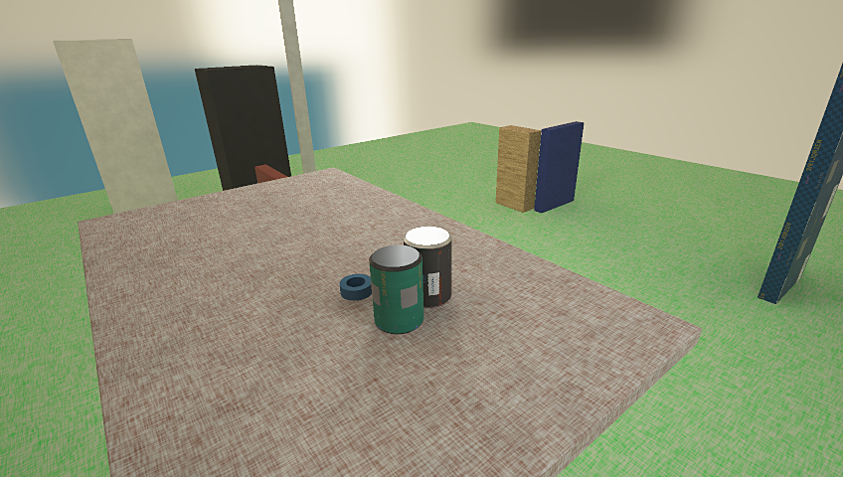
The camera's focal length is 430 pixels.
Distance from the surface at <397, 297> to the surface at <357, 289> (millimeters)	128 millimetres
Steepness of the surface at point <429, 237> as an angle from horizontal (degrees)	0 degrees
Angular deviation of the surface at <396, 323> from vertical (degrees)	0 degrees
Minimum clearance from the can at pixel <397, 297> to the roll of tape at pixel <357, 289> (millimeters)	48 millimetres
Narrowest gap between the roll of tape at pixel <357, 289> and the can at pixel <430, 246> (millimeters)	58 millimetres
